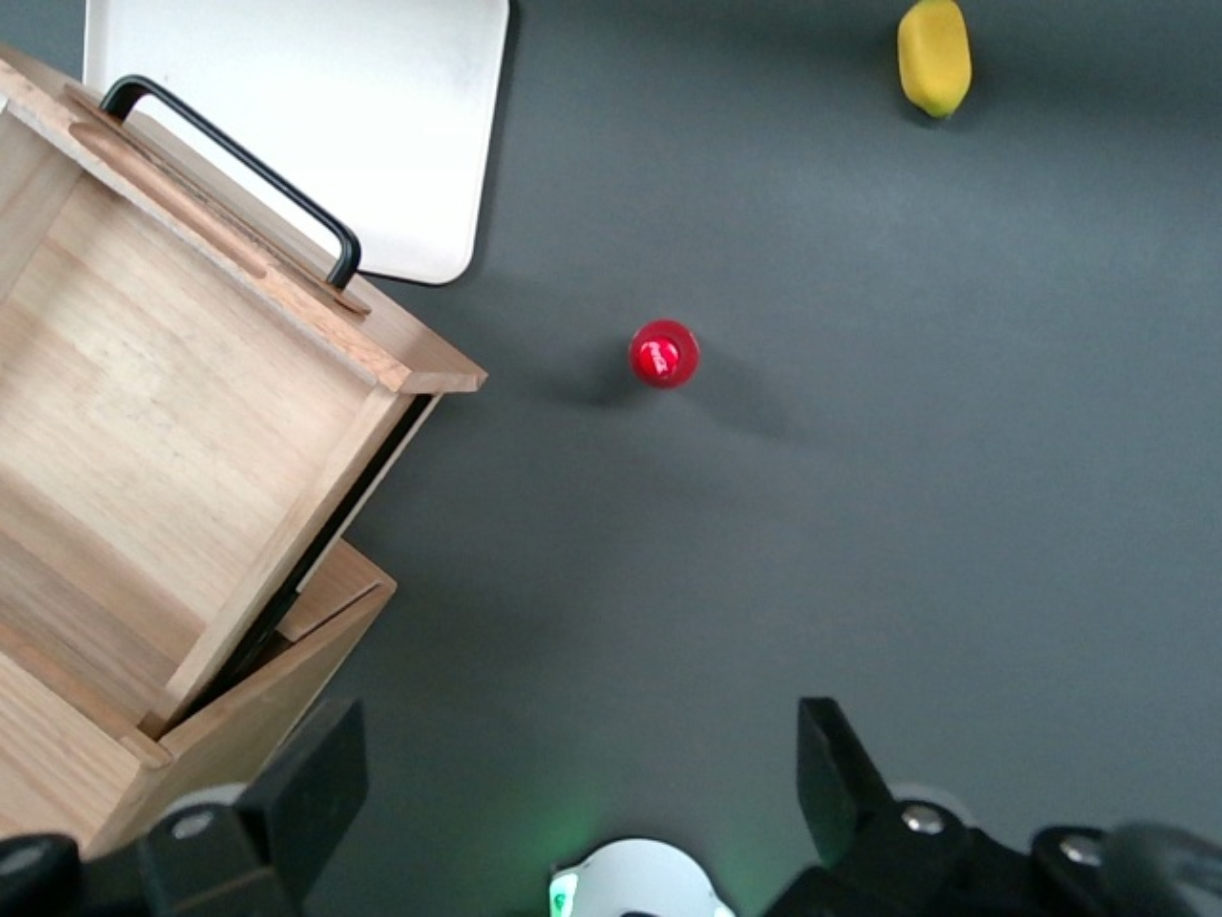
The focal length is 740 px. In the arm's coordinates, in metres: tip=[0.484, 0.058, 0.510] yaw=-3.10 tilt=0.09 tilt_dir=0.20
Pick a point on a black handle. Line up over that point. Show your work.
Black handle: pixel (134, 86)
Spot straight below the gripper: (665, 434)
Error right in the image ≈ -0.281 m
Error up in the image ≈ 0.228 m
Image right, in the arm's axes = (cos(yaw), sin(yaw)) = (cos(-3.10), sin(-3.10)) = (-0.999, -0.042)
Image up, in the arm's axes = (-sin(yaw), cos(yaw)) = (0.042, -0.999)
Move = error right × image right + error up × image up = -0.281 × (-0.999, -0.042) + 0.228 × (0.042, -0.999) = (0.290, -0.216) m
Target = tip + move = (0.484, 0.058) + (0.290, -0.216) = (0.774, -0.158) m
Length of the move = √(0.290² + (-0.216)²) = 0.362 m
Lined up before moving (within 0.02 m)? 0.362 ≥ 0.02, so no
